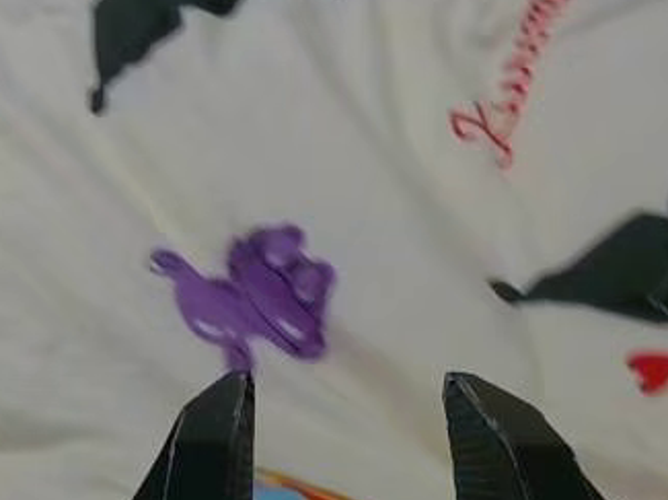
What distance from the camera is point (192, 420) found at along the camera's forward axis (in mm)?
93

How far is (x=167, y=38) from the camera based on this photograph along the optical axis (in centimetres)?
56.3

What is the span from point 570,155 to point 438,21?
0.138 m

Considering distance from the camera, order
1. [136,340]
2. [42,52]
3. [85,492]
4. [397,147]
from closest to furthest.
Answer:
[85,492], [136,340], [397,147], [42,52]

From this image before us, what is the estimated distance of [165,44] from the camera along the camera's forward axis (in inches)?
22.06

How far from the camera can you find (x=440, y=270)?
1.400 feet

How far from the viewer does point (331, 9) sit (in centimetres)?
56.6

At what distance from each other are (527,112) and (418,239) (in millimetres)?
110

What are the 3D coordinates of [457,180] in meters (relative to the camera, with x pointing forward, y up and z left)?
(0.466, 0.037, -0.066)

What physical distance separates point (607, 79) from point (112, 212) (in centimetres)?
29.3

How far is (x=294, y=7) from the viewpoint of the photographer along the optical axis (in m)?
0.569

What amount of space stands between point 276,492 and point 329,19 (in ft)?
1.092

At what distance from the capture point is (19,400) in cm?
39.4

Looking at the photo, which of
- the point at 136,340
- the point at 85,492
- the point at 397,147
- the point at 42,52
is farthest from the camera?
the point at 42,52

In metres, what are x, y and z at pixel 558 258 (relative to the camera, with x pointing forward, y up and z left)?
(0.423, -0.005, -0.109)

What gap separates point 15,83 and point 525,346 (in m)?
0.374

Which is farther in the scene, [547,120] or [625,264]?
[547,120]

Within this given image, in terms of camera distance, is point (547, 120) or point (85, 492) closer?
point (85, 492)

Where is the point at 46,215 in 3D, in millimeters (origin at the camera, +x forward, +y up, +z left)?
(478, 20, 166)

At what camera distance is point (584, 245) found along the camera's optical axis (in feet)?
1.397

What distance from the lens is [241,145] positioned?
499 millimetres

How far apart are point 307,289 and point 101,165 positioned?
16.1 centimetres
